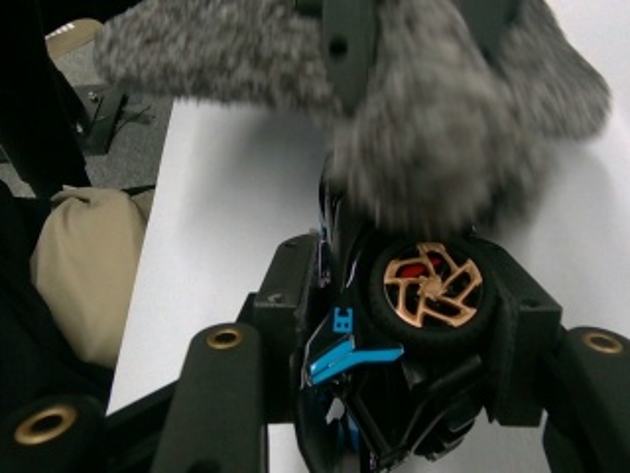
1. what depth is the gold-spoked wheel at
70 millimeters
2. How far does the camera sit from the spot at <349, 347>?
67 millimeters
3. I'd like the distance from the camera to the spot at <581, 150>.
174 millimeters
